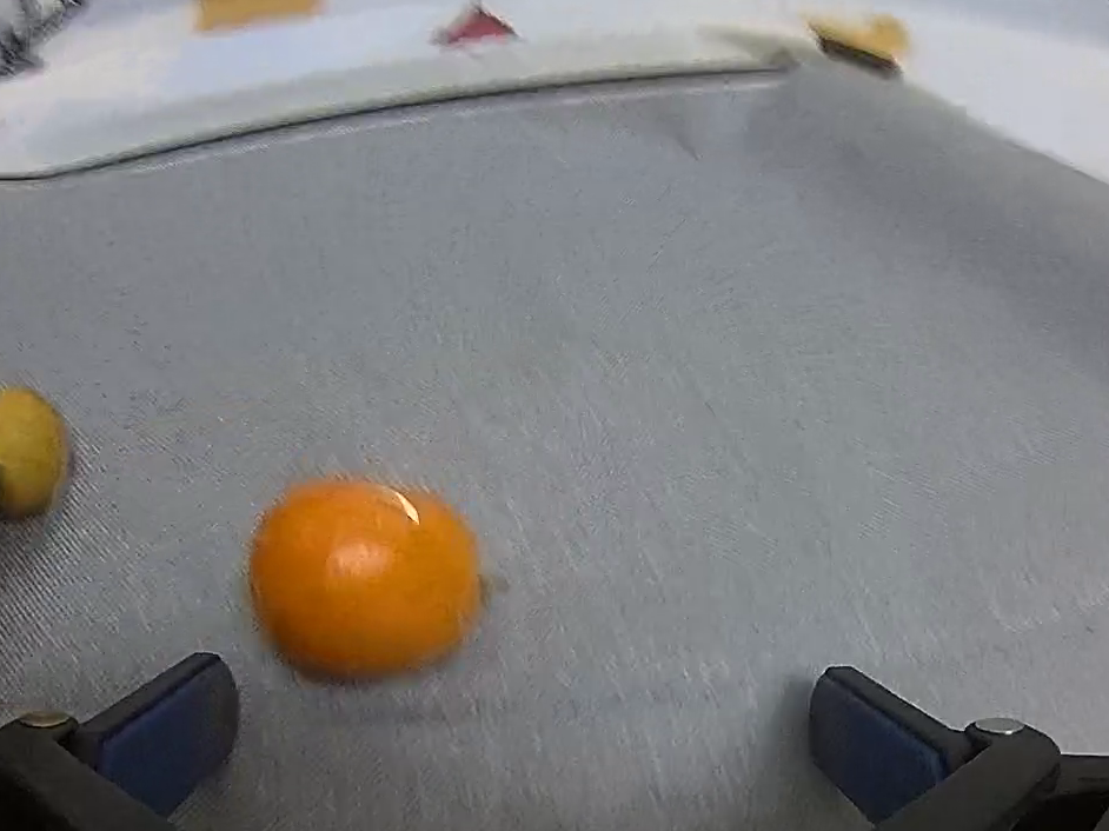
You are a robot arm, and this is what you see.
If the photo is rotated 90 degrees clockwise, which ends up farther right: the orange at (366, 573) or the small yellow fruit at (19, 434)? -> the small yellow fruit
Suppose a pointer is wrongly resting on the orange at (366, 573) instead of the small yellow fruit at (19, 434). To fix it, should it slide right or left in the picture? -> left
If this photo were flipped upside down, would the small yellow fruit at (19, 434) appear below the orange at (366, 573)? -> yes
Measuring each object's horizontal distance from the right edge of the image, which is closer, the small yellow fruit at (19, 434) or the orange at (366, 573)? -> the orange
